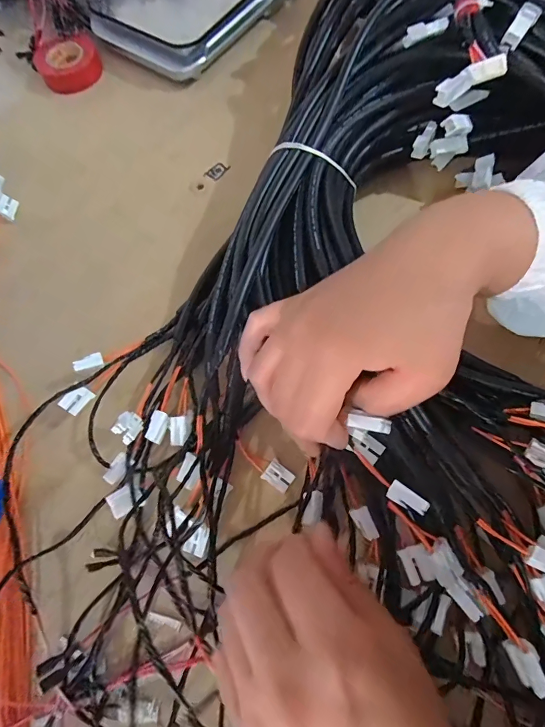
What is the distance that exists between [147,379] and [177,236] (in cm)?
12.6

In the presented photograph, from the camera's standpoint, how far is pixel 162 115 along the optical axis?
14.45 inches

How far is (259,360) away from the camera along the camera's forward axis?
0.215 metres

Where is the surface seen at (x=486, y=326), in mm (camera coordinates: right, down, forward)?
(155, -27, 276)

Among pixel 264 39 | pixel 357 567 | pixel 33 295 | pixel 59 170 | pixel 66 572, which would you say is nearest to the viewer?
pixel 357 567

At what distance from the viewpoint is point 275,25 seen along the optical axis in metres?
0.400

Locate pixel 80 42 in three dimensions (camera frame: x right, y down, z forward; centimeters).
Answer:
(-19.0, -31.7, 37.6)

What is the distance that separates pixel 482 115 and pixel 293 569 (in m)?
0.336

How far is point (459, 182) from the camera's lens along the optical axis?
1.002 ft

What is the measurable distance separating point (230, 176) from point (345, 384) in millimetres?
246

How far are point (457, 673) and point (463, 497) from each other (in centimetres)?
9.0

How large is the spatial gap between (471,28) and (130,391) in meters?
0.321

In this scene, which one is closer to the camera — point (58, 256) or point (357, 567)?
point (357, 567)

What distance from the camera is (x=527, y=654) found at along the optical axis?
0.174m

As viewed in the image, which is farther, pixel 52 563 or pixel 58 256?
pixel 58 256

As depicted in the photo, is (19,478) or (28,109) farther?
(28,109)

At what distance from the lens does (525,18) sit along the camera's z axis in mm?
241

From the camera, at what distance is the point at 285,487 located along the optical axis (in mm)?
239

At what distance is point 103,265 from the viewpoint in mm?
317

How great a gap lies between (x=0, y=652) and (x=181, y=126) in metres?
0.415

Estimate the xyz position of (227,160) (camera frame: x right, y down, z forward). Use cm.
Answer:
(-4.0, -18.2, 34.0)

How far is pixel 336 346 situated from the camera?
0.169 m

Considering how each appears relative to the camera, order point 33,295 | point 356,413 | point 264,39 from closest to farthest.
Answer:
point 356,413
point 33,295
point 264,39
